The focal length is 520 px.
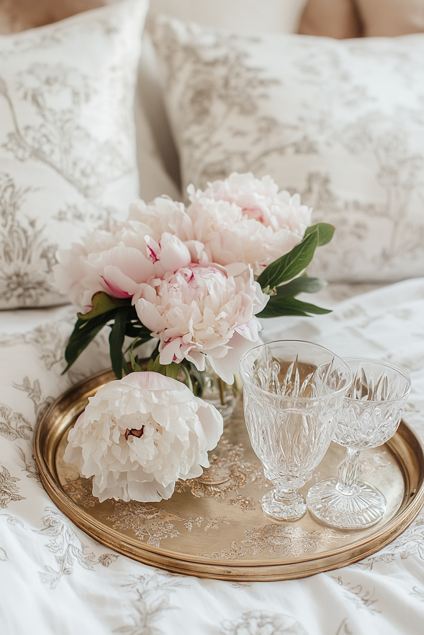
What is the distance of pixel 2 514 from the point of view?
416 millimetres

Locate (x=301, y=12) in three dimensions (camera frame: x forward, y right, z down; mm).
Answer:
(1155, 201, -685)

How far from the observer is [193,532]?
1.50 feet

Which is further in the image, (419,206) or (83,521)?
(419,206)

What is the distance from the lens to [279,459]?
0.46m

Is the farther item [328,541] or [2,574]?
[328,541]

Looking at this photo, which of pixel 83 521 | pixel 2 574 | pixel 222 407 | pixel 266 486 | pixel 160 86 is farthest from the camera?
pixel 160 86

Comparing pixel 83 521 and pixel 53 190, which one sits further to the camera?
pixel 53 190

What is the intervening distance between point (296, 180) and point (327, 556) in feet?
2.03

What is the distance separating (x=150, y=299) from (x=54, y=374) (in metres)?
0.23

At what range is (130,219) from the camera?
56 cm

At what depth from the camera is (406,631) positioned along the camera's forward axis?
14.3 inches

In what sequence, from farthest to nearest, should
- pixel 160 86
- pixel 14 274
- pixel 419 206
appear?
1. pixel 160 86
2. pixel 419 206
3. pixel 14 274

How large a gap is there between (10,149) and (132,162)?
21cm

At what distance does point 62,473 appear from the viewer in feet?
1.73

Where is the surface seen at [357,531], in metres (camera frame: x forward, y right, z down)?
(0.46, 0.13, 0.19)

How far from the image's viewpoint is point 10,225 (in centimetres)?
72

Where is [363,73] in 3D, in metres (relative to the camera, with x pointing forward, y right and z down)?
(0.92, 0.27, -0.43)

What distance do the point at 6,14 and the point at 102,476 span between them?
926mm

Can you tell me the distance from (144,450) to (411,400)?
36cm

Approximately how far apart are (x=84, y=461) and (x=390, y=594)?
0.86ft

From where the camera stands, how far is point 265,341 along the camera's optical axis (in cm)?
73

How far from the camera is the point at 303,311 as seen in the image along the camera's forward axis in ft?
1.90
